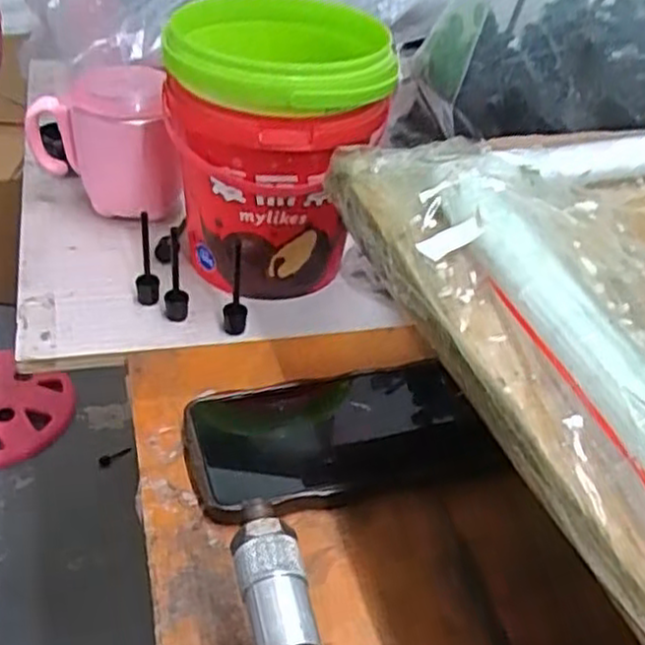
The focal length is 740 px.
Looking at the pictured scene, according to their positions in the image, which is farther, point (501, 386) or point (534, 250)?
point (534, 250)

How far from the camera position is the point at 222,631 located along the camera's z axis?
0.984 feet

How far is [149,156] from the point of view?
522mm

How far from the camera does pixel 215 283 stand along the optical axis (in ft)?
1.617

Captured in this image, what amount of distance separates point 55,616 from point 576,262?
1049 mm

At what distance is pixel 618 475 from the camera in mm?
201

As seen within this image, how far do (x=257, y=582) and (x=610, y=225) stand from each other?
0.654 ft

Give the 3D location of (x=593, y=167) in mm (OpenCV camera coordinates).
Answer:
(117, -67, 337)

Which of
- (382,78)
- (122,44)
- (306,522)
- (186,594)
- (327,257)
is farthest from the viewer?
(122,44)

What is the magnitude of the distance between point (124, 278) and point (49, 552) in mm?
825

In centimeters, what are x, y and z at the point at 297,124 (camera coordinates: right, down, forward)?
(-1.4, -10.6, 40.8)

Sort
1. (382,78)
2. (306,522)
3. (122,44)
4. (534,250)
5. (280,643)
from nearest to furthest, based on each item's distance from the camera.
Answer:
(280,643)
(534,250)
(306,522)
(382,78)
(122,44)

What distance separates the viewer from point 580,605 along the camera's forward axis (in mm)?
327

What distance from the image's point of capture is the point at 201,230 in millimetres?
484

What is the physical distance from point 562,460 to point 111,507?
1136 millimetres

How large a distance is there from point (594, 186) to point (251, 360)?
8.13 inches

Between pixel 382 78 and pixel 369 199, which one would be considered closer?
pixel 369 199

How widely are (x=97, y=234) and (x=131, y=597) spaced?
0.774 meters

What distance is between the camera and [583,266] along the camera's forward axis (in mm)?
276

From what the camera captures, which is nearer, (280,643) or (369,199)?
(280,643)

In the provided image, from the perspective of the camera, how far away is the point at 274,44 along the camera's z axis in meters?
0.497

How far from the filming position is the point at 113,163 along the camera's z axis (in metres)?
0.539

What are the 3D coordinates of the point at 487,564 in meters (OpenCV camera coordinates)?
(0.077, 0.113, 0.341)
